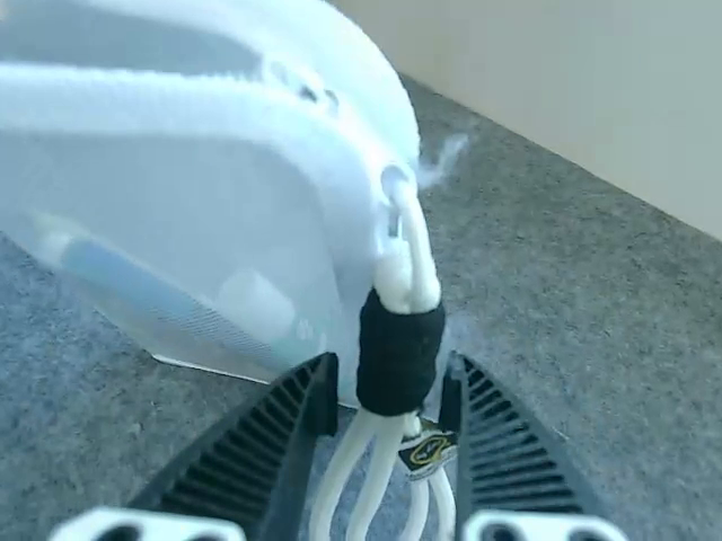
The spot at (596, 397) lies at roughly 0.23 meters from the camera.
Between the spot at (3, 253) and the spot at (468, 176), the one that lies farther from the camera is the spot at (468, 176).
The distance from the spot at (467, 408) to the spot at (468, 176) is 0.28 meters.
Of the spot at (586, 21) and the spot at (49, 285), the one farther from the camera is the spot at (586, 21).
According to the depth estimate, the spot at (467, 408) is 0.11 meters from the camera.
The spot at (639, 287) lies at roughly 0.29 meters from the camera.
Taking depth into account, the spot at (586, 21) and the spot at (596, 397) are 0.28 meters apart.
